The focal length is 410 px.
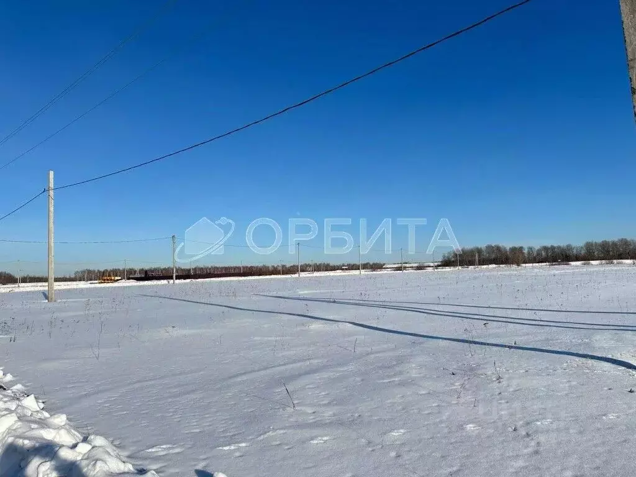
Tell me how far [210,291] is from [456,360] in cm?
2200

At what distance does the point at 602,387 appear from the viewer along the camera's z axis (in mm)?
4578

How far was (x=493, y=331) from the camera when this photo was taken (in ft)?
28.0

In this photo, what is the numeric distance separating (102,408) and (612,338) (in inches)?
311

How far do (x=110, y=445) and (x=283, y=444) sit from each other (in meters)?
1.41

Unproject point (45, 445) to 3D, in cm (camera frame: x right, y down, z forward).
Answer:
(-208, 158, 312)

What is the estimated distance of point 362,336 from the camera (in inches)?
341

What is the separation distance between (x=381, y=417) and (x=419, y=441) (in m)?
0.62

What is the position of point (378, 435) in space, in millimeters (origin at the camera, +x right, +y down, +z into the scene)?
(537, 1743, 3627)

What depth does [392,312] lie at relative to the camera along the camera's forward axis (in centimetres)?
1253

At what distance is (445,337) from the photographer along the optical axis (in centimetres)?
808

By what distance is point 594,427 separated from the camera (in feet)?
11.7

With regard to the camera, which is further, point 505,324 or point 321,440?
point 505,324

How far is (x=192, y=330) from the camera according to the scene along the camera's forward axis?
33.6ft

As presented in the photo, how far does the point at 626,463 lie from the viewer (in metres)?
2.93

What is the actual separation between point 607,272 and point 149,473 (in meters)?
41.6

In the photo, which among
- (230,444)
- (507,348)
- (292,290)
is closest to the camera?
(230,444)

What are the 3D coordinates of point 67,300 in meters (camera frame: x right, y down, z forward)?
(-13.28, 3.31, 21.67)

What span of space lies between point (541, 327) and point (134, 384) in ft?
26.0

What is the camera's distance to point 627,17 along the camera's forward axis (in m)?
3.48

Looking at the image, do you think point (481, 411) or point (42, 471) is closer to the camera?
point (42, 471)

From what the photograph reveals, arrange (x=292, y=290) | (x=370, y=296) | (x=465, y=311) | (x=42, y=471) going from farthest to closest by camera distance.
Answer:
1. (x=292, y=290)
2. (x=370, y=296)
3. (x=465, y=311)
4. (x=42, y=471)
